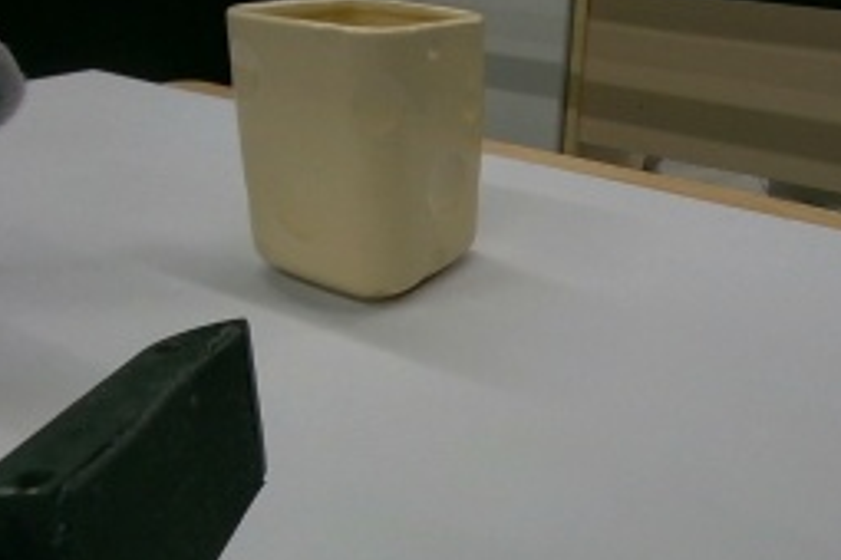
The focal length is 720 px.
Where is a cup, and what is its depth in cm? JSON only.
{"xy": [357, 67], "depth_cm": 24.5}
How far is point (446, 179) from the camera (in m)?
0.295
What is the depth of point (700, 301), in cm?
31.8
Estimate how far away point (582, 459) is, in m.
0.220
